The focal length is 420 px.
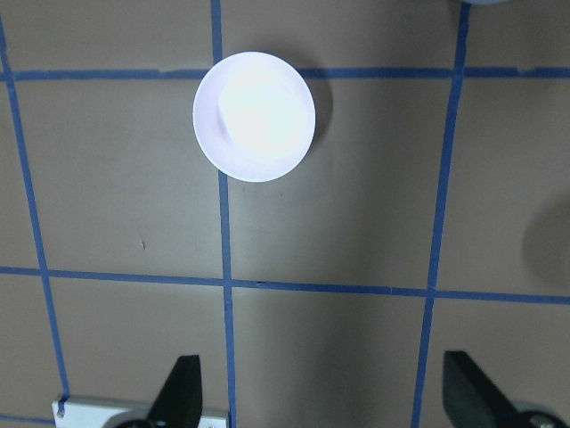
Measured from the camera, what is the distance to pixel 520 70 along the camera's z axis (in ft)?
1.324

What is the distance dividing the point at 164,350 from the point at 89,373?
12.8 cm

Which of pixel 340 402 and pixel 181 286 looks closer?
pixel 181 286

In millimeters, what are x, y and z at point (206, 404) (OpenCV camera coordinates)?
(-123, 273, 593)

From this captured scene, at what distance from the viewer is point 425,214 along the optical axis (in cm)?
46.7

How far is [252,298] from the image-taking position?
52.7cm

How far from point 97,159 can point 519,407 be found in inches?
23.90

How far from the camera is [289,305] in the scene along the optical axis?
0.525m

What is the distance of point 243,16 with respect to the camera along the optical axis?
41.5cm

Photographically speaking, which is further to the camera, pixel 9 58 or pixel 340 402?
pixel 340 402

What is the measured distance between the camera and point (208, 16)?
41.9cm

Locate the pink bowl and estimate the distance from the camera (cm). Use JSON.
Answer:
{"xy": [254, 115], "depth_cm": 44.4}

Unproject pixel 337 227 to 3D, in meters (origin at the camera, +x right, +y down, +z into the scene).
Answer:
(0.053, 0.018, 0.484)

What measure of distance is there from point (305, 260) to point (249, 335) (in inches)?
5.27

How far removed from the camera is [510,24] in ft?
1.280

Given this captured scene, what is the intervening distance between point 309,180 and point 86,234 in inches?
11.41

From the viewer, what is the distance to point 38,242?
536mm

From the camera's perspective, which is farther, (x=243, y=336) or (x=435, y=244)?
(x=243, y=336)
